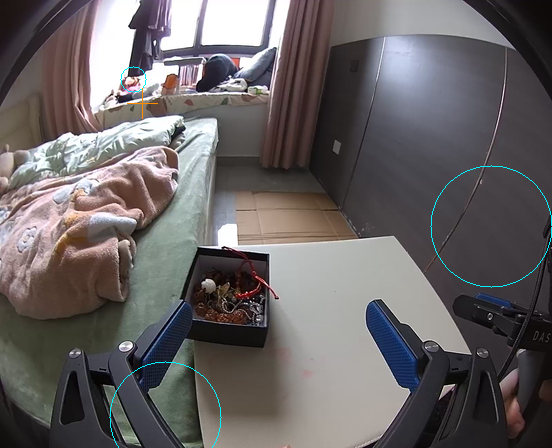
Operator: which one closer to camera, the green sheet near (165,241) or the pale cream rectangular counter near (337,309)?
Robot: the pale cream rectangular counter
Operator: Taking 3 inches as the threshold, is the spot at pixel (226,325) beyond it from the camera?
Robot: yes
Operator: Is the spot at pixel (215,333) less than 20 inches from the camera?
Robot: yes
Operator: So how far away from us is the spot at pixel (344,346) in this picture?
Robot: 10.0 inches
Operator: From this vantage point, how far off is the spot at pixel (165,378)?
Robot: 7.3 inches
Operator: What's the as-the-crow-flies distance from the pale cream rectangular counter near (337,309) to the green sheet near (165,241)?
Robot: 12.7 inches
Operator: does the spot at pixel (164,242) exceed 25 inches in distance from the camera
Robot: no
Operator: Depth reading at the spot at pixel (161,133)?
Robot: 25.7 inches
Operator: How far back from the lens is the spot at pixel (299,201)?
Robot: 54.9 inches
